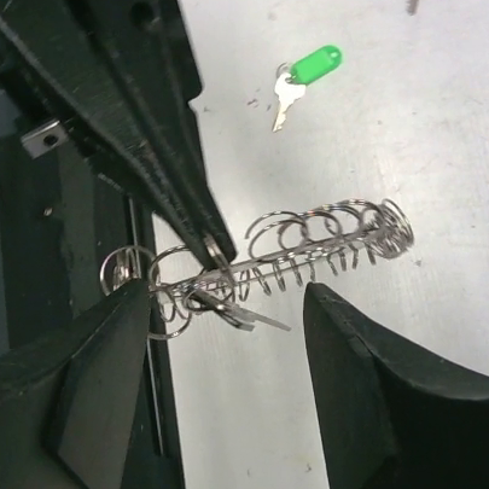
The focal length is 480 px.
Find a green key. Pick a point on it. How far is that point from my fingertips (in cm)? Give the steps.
Where the fingertips would meet: at (226, 291), depth ≈ 14.9 cm
Green key: at (319, 63), depth ≈ 41.7 cm
Forward = object depth - fingertip depth = 41.7 - 14.9 = 26.8 cm
Right of the fingertips ≈ 7.7 cm
Down from the fingertips ≈ -16.6 cm
Total distance = sqrt(forward^2 + right^2 + down^2) = sqrt(26.8^2 + 7.7^2 + (-16.6)^2) = 32.5 cm
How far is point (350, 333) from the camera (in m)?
0.097
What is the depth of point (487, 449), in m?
0.050
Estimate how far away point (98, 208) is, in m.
0.451
